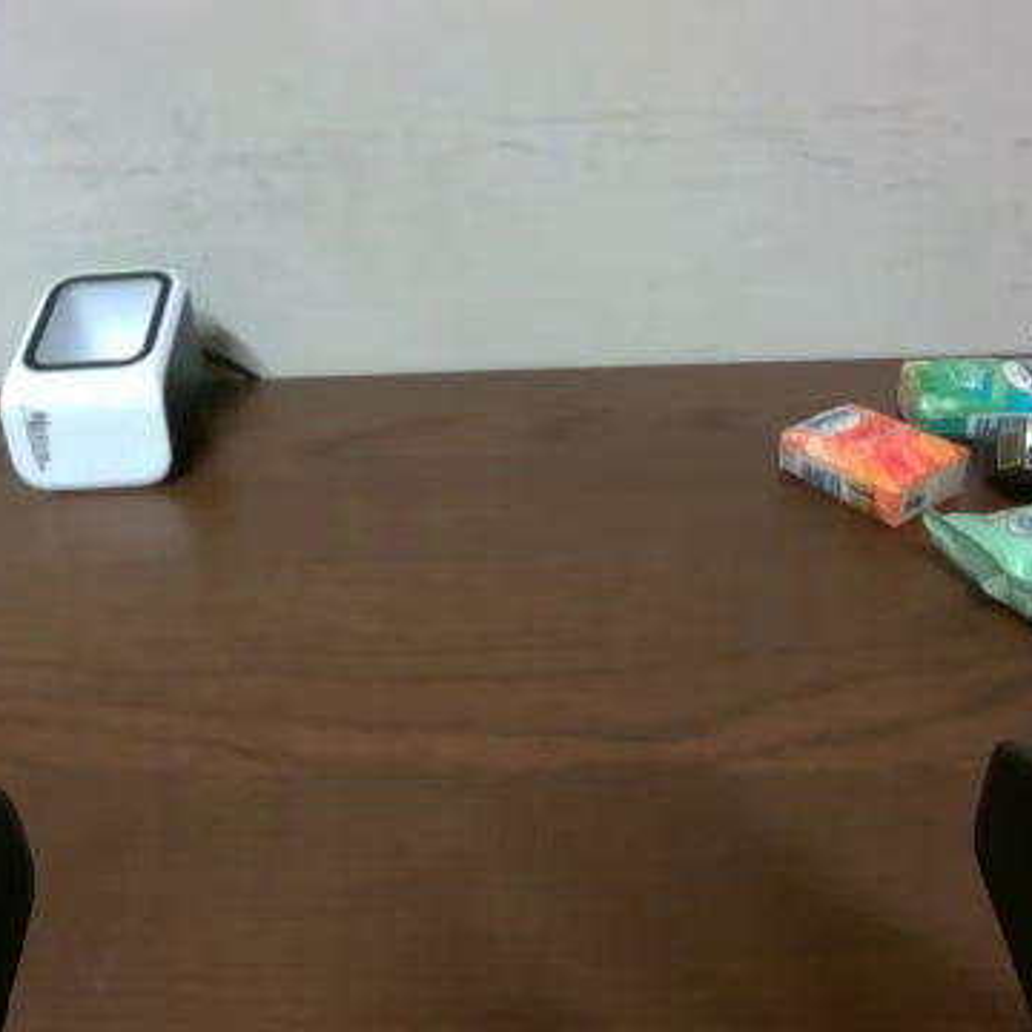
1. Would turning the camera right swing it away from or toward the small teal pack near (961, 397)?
Toward.
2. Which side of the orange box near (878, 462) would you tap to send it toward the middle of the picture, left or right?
Right.
